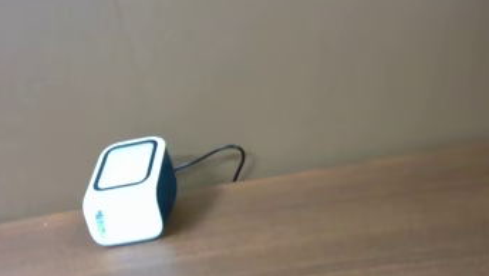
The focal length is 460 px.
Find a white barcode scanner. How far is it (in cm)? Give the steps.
Location: (128, 202)
Endpoints: (84, 199), (175, 184)
Apparent span = √((175 − 84)² + (199 − 184)²) = 92 px
True span ≈ 10.5 cm
Distance = focal length × true span ÷ apparent span = 460 × 10.5 ÷ 92 = 52.5 cm
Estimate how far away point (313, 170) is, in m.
0.637
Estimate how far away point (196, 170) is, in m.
0.657
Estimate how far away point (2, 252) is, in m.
0.586
